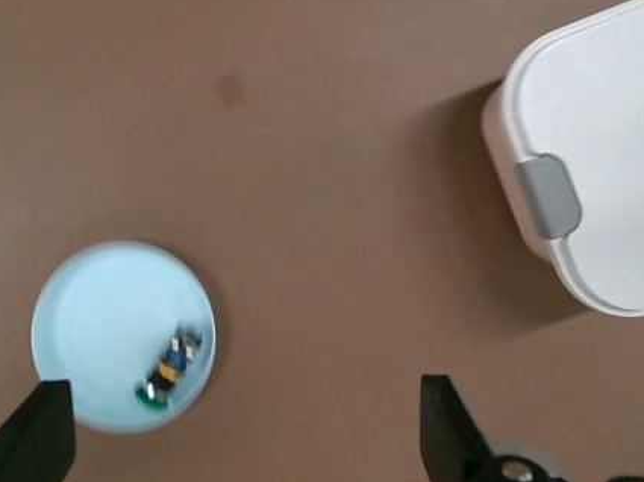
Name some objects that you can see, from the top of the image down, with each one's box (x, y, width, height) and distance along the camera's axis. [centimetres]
- light blue plate: [32, 241, 185, 192]; 60.4 cm
- small toy figure: [136, 326, 66, 82]; 57.1 cm

